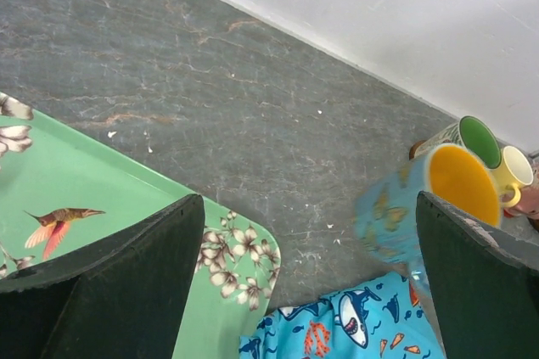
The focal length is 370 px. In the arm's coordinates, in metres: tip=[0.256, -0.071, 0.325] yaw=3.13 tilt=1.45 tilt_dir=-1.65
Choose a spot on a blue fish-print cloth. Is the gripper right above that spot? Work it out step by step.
Blue fish-print cloth: at (366, 321)
Spot straight below the gripper: (167, 311)
Gap right in the image: about 0.229 m
Gap up in the image: about -0.001 m
Image right, in the arm's axes = (cos(yaw), sin(yaw)) = (cos(3.13), sin(3.13)) = (-1.000, 0.012)
Image up, in the arm's axes = (-sin(yaw), cos(yaw)) = (-0.012, -1.000)
Move = gap right * image right + gap up * image up = 0.229 * (-1.000, 0.012) + (-0.001) * (-0.012, -1.000) = (-0.229, 0.004) m
New position = tip + move = (0.256, -0.071) + (-0.229, 0.004) = (0.027, -0.067) m
Distance to move = sqrt((-0.229)^2 + 0.004^2) = 0.229 m
Lined up (within 0.02 m)? 0.229 >= 0.02, so no
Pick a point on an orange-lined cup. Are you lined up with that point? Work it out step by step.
Orange-lined cup: at (448, 172)
Spot straight below the gripper: (167, 311)
Gap right in the image: about 0.192 m
Gap up in the image: about 0.102 m
Image right, in the arm's axes = (cos(yaw), sin(yaw)) = (cos(3.13), sin(3.13)) = (-1.000, 0.012)
Image up, in the arm's axes = (-sin(yaw), cos(yaw)) = (-0.012, -1.000)
Move = gap right * image right + gap up * image up = 0.192 * (-1.000, 0.012) + 0.102 * (-0.012, -1.000) = (-0.193, -0.100) m
New position = tip + move = (0.256, -0.071) + (-0.193, -0.100) = (0.063, -0.171) m
Distance to move = sqrt((-0.193)^2 + (-0.100)^2) = 0.217 m
Lined up (within 0.02 m)? 0.217 >= 0.02, so no
